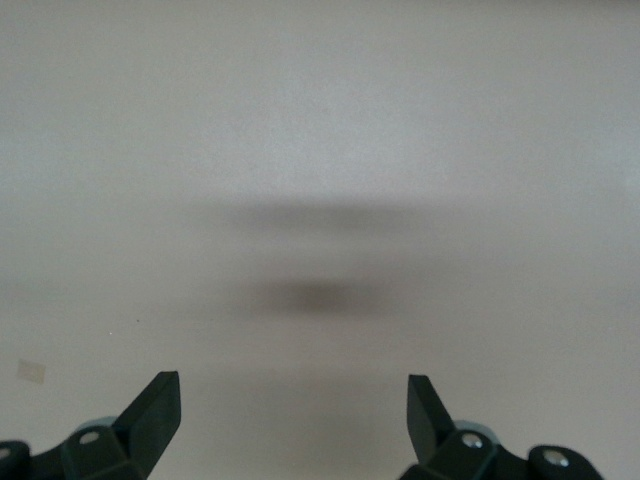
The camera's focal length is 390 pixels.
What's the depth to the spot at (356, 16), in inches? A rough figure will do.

15 inches

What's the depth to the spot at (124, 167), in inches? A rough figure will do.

16 inches

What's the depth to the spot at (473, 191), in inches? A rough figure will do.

16 inches

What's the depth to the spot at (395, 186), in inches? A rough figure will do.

16 inches

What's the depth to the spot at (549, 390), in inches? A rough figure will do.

17 inches

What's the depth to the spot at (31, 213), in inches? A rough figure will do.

16 inches

